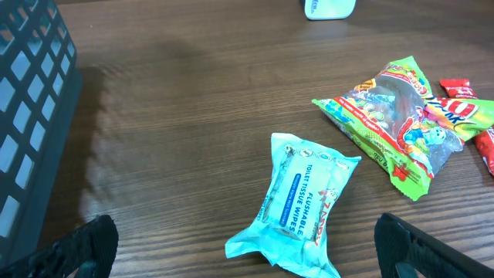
[request] How far ahead of the fingertips is the teal plastic wipes packet located at <285, 232>, measured along the gripper's pointing direction?
Options: 6 centimetres | 12 centimetres
[reply] 6 centimetres
[request] my fingertips and the red packet located at <457, 86>: how far apart?
Options: 70 centimetres | 37 centimetres | 135 centimetres | 260 centimetres
[reply] 37 centimetres
[request] Before grasping the teal plastic wipes packet located at <285, 232>, what lateral and vertical alignment move is needed?
Options: left 3 centimetres / down 6 centimetres | right 3 centimetres / down 6 centimetres | left 3 centimetres / up 6 centimetres | right 3 centimetres / up 6 centimetres
[reply] right 3 centimetres / down 6 centimetres
